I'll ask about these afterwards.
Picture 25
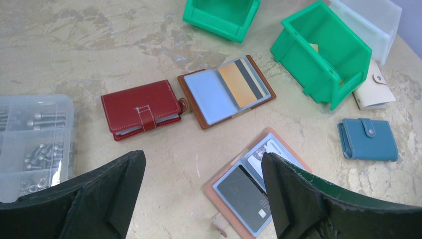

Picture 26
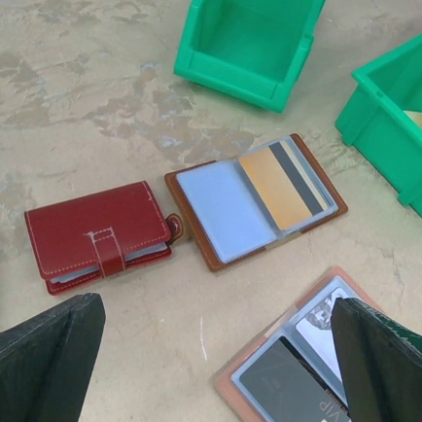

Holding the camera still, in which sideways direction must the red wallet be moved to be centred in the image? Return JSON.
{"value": "right"}
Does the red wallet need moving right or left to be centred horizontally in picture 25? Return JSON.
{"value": "right"}
